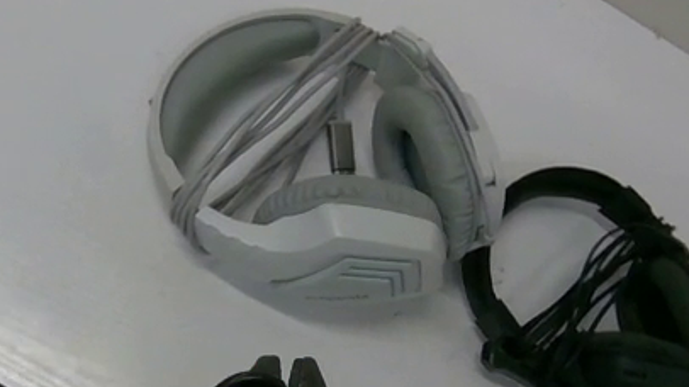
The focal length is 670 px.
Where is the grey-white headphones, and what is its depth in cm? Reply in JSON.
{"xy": [338, 238], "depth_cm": 35.3}
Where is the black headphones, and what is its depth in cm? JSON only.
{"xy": [650, 367], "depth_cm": 40.6}
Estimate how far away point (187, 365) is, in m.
0.406
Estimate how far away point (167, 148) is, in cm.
38.8
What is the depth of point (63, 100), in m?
0.431
